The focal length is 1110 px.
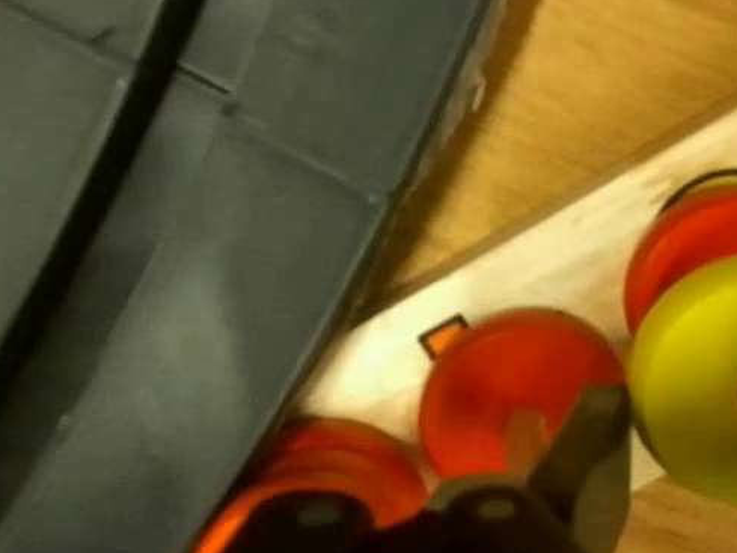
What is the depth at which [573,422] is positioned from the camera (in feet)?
0.476

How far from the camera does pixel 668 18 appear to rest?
0.187 metres

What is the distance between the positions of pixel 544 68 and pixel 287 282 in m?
0.066

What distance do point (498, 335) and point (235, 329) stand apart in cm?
4.7

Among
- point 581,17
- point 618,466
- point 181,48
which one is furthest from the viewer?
point 581,17

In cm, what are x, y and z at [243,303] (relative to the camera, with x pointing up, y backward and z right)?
(-0.4, -16.0, -1.7)

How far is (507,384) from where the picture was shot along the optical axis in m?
0.187

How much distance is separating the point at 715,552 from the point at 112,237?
13.1cm

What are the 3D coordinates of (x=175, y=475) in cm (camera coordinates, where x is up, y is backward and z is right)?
(-2.9, -16.8, -2.8)

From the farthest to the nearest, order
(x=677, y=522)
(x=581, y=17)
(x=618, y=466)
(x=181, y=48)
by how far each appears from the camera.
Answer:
(x=677, y=522)
(x=581, y=17)
(x=181, y=48)
(x=618, y=466)

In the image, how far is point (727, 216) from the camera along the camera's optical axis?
0.541 feet

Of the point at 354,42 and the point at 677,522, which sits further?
the point at 677,522

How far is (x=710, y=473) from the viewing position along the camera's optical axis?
0.150 meters

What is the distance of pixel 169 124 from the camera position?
168 millimetres

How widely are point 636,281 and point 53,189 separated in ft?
0.285

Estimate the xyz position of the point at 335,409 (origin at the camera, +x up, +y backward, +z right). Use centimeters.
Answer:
(-2.4, -20.1, -0.6)

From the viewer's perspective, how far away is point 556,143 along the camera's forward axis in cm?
19.6

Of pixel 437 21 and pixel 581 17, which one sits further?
pixel 581 17

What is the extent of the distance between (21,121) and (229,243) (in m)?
0.032

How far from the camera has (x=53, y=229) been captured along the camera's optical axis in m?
0.162

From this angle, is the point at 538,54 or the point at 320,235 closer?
the point at 320,235

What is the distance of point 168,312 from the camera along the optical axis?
0.162 meters
